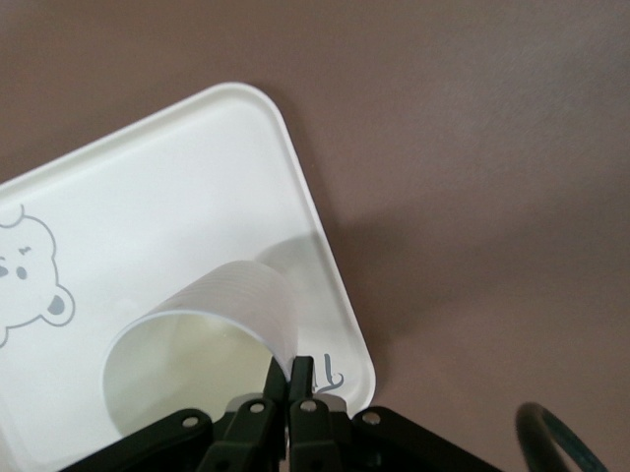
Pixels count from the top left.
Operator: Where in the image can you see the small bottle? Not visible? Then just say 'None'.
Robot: None
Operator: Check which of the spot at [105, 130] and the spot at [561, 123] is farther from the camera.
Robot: spot at [105, 130]
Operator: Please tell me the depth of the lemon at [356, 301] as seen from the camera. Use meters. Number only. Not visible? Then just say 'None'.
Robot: None
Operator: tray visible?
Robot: yes
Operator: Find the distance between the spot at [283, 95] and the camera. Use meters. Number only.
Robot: 0.229
